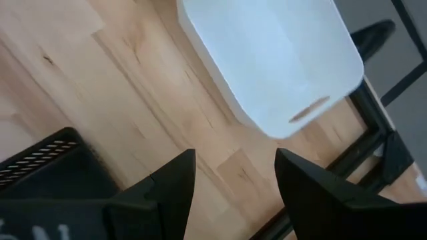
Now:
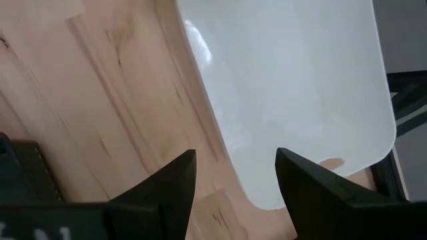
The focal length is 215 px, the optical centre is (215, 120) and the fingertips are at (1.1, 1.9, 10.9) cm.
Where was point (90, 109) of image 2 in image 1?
[121, 102]
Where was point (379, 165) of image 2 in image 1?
[357, 93]
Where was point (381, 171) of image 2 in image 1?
[359, 97]
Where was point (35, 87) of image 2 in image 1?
[76, 90]
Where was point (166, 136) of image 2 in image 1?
[186, 113]
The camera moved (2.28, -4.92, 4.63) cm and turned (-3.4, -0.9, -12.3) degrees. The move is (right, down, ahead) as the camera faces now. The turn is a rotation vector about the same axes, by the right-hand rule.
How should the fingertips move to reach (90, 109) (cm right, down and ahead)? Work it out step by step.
Match in image 1: (121, 102)
Lens distortion: small
With the camera's turn undone = (121, 102) rotated by (3.4, 0.9, 12.3) degrees = (131, 70)
Parallax in x = 131 - 90 = 41 px
Pixels from centre = 131 - 215 = -84 px
Depth = (focal length * move right - pixels from centre * move ahead) / parallax = (215 * 2.28 - (-84) * 4.63) / 41 = (490.2 - (-388.92)) / 41 = 879.12 / 41 = 21.4 cm
Right of the camera = (x - centre x) * depth / focal length = (90 - 215) * 21.4 / 215 = -12.4 cm
Down from the camera = (y - centre y) * depth / focal length = (109 - 120) * 21.4 / 215 = -1.1 cm
From the fingertips = (right, down, depth) - fingertips = (-12.4, -1.1, 21.4) - (1.1, 1.9, 10.9) = (-13.5, -3.0, 10.5) cm
Between the fingers? no
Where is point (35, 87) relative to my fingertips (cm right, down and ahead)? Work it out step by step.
Match in image 1: (76, 90)
Lens distortion: small
With the camera's turn undone = (76, 90) rotated by (3.4, 0.9, 12.3) degrees = (90, 48)
Parallax in x = 90 - 35 = 55 px
Pixels from centre = 90 - 215 = -125 px
Depth = (focal length * move right - pixels from centre * move ahead) / parallax = (215 * 2.28 - (-125) * 4.63) / 55 = (490.2 - (-578.75)) / 55 = 1068.95 / 55 = 19.4 cm
Right of the camera: about -16.4 cm
Down from the camera: about -3.1 cm
From the fingertips = (right, down, depth) - fingertips = (-16.4, -3.1, 19.4) - (1.1, 1.9, 10.9) = (-17.5, -5.0, 8.5) cm
Between the fingers? no
